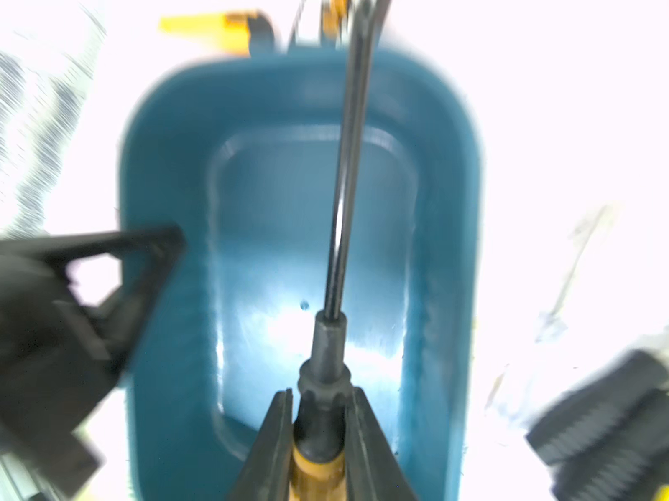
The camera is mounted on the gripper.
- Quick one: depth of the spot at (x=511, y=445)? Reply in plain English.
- The spot at (x=511, y=445) appears at a camera distance of 171 millimeters.
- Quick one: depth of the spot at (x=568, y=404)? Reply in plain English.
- The spot at (x=568, y=404) appears at a camera distance of 157 millimeters.
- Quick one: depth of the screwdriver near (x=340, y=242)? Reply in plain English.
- The screwdriver near (x=340, y=242) appears at a camera distance of 83 millimeters.
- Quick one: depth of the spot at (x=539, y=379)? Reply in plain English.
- The spot at (x=539, y=379) appears at a camera distance of 170 millimeters.
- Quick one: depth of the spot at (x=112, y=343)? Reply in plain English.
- The spot at (x=112, y=343) appears at a camera distance of 115 millimeters.
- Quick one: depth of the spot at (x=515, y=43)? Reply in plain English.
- The spot at (x=515, y=43) appears at a camera distance of 189 millimeters.
